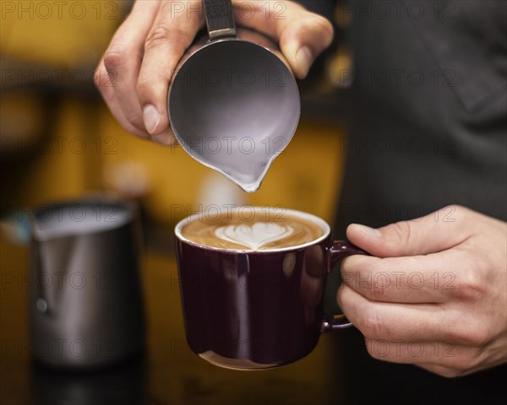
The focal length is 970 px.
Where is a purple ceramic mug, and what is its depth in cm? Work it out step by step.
Location: (258, 298)
Opposite edges: (183, 315), (362, 252)
Apparent size = sqrt((362 - 183)^2 + (315 - 252)^2) = 190 px
True size: about 10.5 cm
Depth = focal length * true size / apparent size = 970 * 10.5 / 190 = 53.6 cm
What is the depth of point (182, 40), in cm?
57.8
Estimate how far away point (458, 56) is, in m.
0.70
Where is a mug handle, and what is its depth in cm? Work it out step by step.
Location: (332, 261)
Opposite edges: (333, 330), (343, 240)
Apparent size = sqrt((343 - 333)^2 + (330 - 240)^2) = 91 px
True size: about 5.2 cm
Depth = focal length * true size / apparent size = 970 * 5.2 / 91 = 55.4 cm
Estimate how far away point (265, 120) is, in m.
0.59
